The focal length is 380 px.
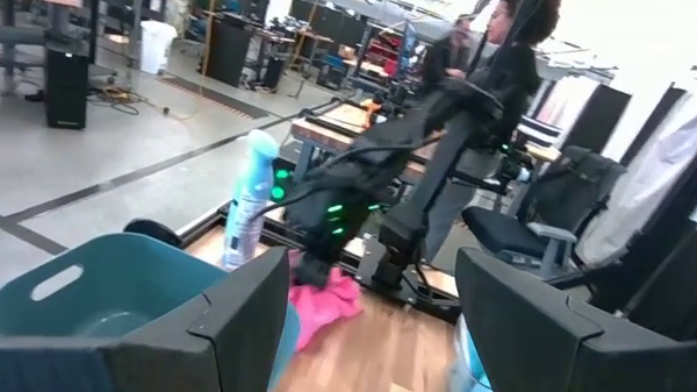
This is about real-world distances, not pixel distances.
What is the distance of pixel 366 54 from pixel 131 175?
86.96 inches

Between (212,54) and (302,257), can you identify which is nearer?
(302,257)

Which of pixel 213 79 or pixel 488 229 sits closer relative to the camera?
pixel 488 229

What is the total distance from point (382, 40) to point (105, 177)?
251.2 cm

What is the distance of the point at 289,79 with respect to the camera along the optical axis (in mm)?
5820

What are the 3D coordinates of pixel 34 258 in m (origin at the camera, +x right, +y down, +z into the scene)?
(-1.442, 0.288, 1.681)

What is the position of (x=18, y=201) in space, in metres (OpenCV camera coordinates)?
(-1.799, 0.031, 1.996)

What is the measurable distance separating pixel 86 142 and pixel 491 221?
2988 millimetres

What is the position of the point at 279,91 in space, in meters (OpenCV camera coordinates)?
(-1.101, -1.663, 5.986)

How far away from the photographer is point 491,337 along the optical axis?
0.282 ft

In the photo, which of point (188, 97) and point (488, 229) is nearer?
point (488, 229)

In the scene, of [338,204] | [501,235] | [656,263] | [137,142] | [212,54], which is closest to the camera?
[338,204]

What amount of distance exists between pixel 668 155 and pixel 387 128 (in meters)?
3.379

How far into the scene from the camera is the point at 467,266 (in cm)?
9.8

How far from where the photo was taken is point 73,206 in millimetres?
2109

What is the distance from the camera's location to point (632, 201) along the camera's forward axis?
3.056 metres

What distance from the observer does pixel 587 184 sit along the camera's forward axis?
84.32 inches

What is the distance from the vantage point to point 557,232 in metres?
1.995

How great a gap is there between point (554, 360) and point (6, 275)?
2131 mm

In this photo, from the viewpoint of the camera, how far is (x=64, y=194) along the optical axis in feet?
7.156

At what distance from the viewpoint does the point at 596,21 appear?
429.3 centimetres

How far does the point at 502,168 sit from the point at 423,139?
1425mm

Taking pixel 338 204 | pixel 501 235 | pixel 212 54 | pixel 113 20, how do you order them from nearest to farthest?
pixel 338 204
pixel 501 235
pixel 113 20
pixel 212 54
